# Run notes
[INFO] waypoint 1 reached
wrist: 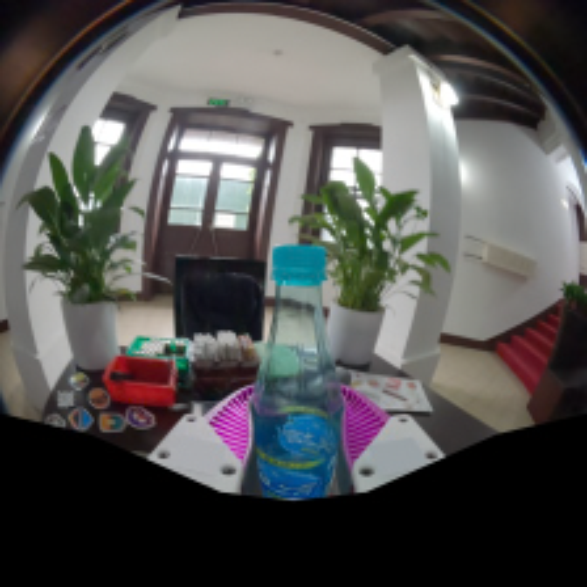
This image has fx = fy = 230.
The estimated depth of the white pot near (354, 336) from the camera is 2 feet.
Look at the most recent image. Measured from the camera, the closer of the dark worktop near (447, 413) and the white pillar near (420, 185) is the dark worktop.
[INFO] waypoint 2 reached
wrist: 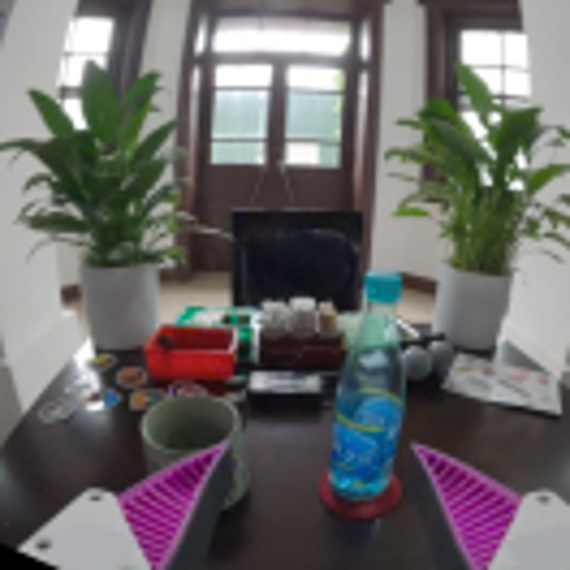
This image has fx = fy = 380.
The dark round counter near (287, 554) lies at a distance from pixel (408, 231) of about 11 feet.
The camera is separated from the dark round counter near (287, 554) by 1 foot.
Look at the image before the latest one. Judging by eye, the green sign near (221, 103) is 8 feet from the camera.
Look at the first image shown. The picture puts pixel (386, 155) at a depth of 4 feet.
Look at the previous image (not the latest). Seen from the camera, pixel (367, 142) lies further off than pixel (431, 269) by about 5 feet.
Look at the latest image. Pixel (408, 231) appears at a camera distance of 11 feet.
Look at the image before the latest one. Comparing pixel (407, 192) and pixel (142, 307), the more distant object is pixel (142, 307).
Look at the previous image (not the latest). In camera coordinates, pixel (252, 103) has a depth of 8 feet.
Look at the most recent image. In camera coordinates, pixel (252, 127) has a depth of 12 feet.
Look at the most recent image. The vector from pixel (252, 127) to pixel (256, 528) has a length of 12 feet.
